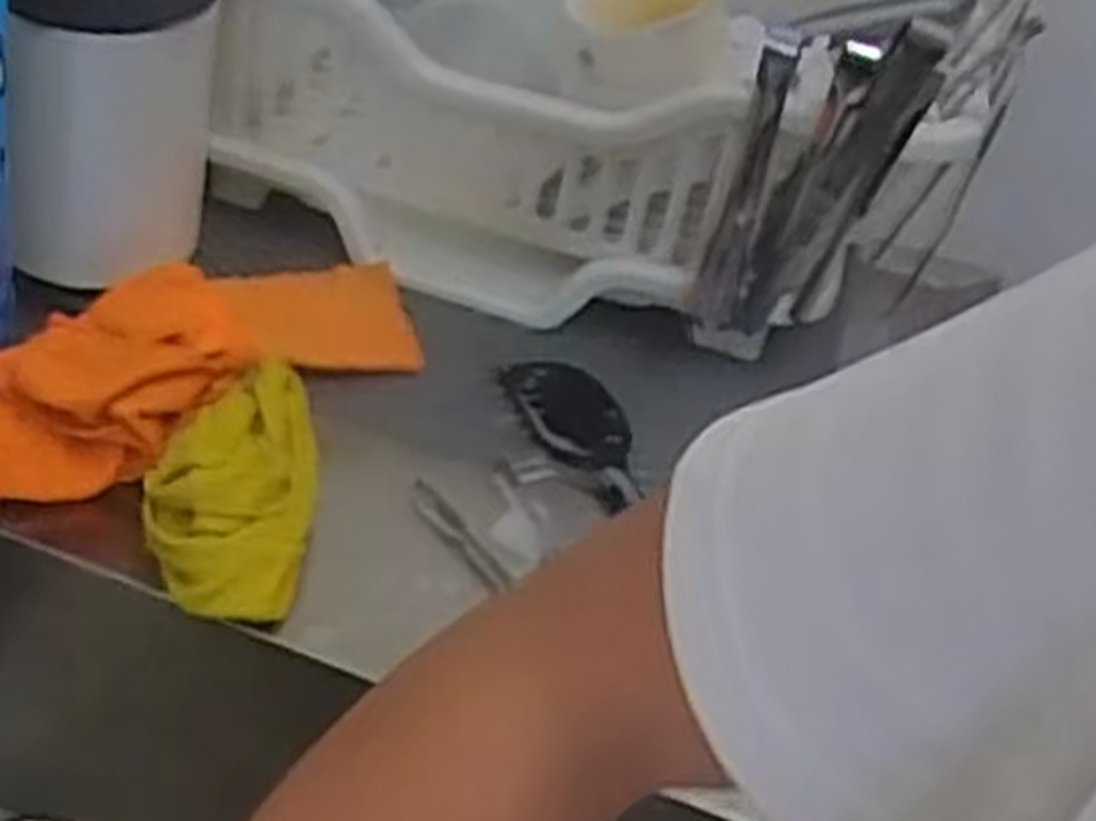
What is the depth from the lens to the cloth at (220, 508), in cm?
64.1
